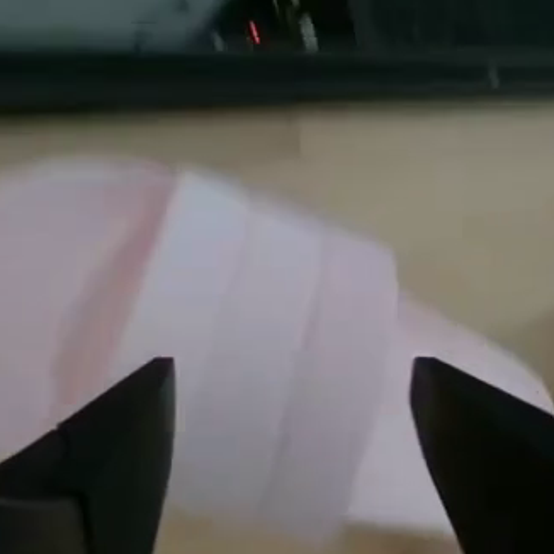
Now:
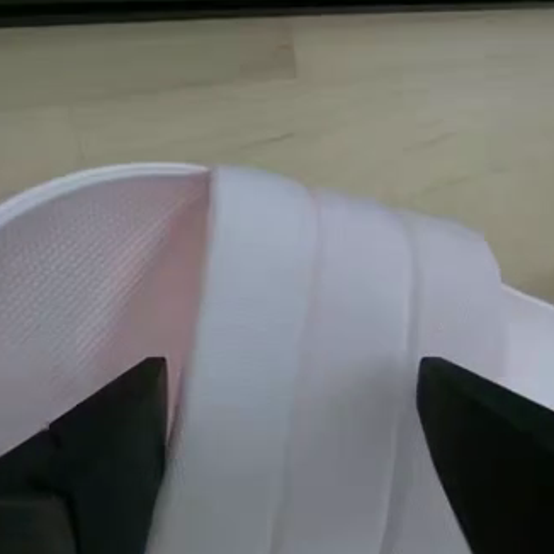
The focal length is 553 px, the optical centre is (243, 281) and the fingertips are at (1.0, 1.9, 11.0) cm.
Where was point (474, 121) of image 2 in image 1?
[449, 198]
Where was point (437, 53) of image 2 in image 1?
[419, 141]
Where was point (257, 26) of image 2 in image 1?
[267, 117]
